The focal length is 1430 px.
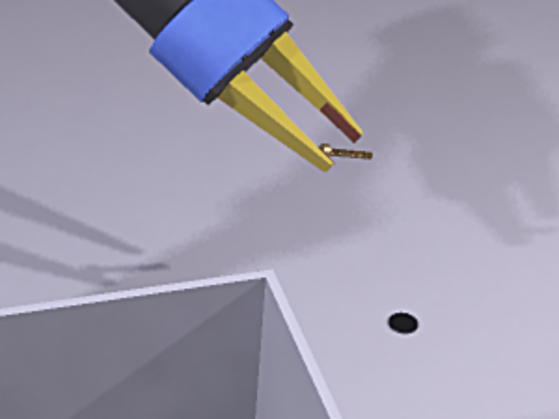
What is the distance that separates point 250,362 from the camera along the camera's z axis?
0.860m

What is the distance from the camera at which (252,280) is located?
0.820 meters

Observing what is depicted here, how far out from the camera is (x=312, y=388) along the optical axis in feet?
2.498

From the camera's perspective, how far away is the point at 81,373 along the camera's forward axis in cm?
82.4

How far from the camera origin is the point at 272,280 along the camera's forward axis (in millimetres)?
820

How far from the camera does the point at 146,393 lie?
33.45 inches
